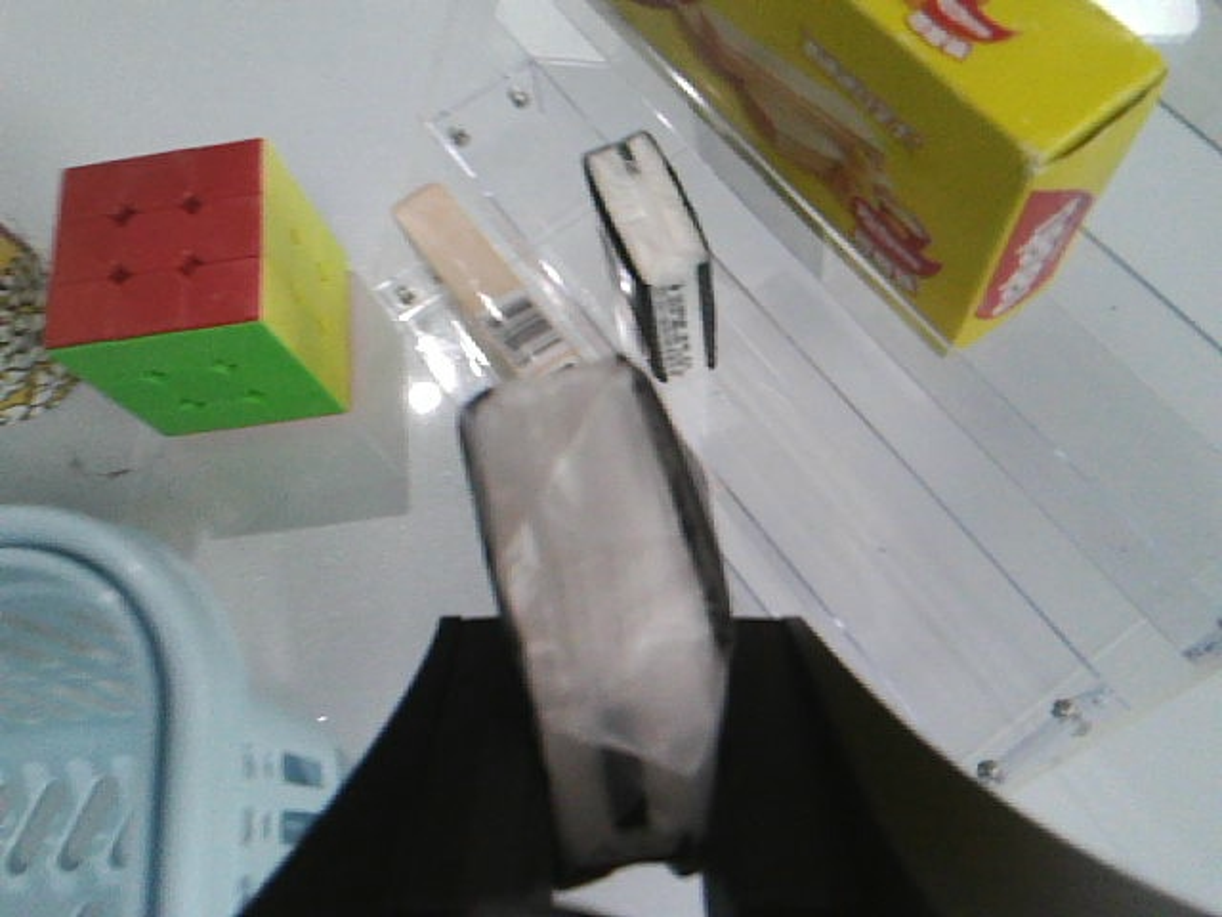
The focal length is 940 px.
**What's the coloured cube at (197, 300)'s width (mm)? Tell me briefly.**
Approximately 129 millimetres.

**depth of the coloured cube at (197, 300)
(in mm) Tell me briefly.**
Close to 364 millimetres.

